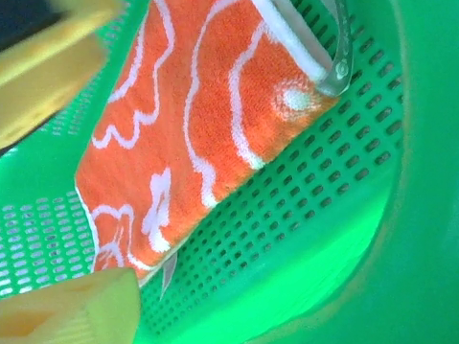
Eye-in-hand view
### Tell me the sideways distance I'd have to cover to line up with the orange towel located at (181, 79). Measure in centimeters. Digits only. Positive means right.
-5

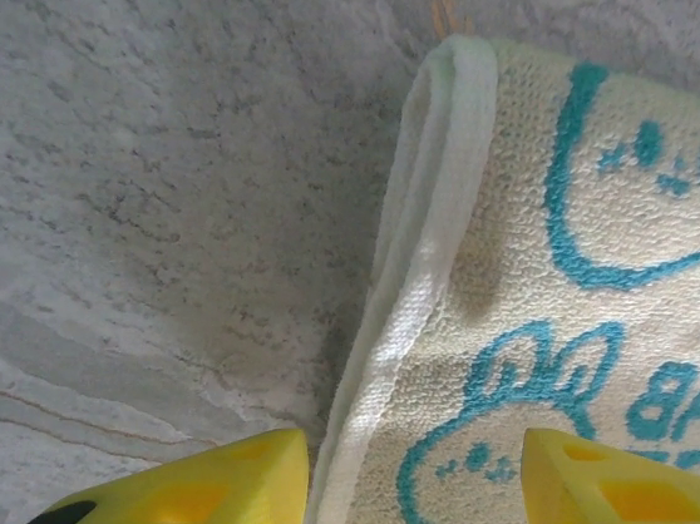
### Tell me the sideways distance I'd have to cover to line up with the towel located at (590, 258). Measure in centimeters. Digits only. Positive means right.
+3

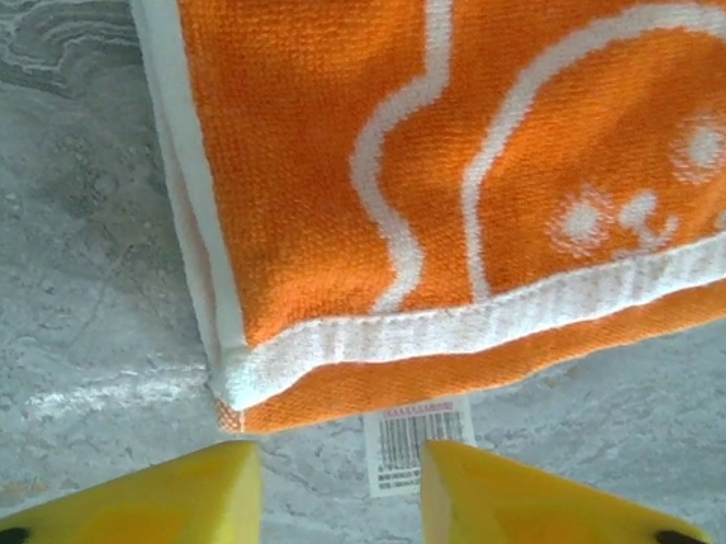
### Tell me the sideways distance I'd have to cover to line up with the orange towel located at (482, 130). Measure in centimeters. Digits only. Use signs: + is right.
+3

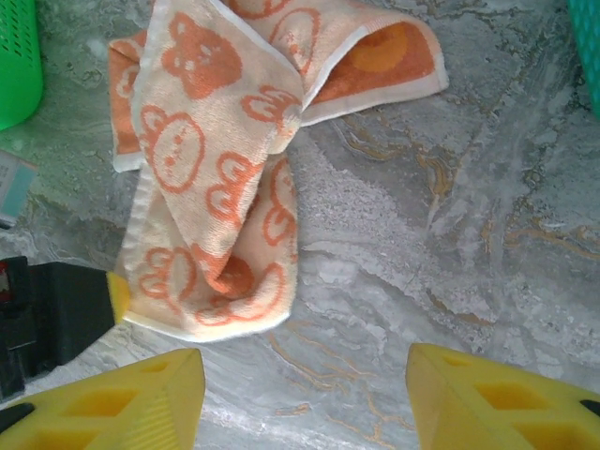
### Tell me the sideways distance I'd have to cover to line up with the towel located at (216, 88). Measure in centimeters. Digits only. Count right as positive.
-5

